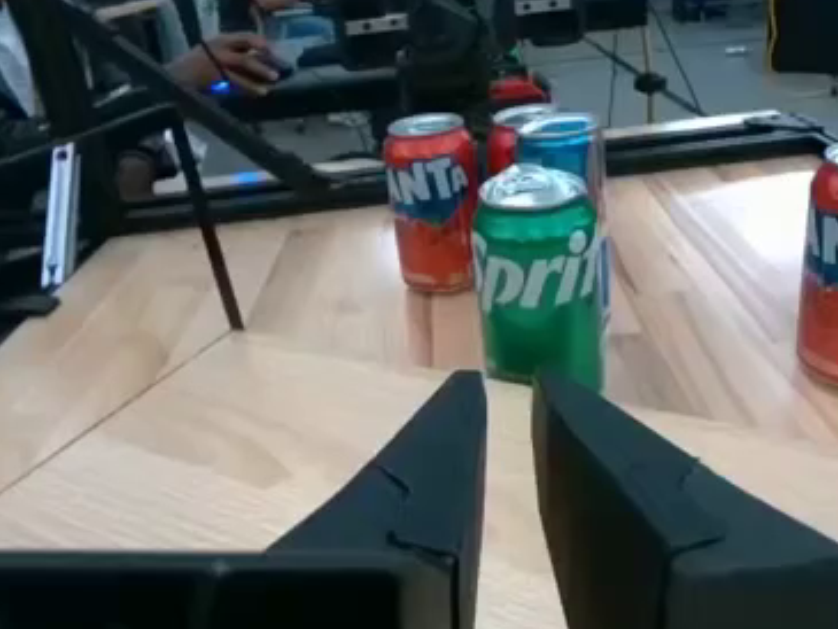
Sideways move to line up with the green Sprite can, please. Use centimetres. Right by 3.3 cm.
How far forward until the jaws are level with the green Sprite can, in centimetres? Approximately 22.6 cm.
